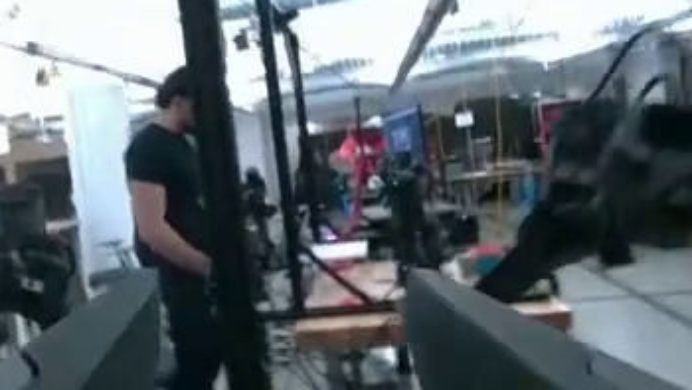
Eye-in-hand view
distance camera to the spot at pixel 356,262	2.56 m
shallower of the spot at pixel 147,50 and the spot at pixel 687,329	The spot at pixel 687,329
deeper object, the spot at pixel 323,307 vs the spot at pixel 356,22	The spot at pixel 356,22
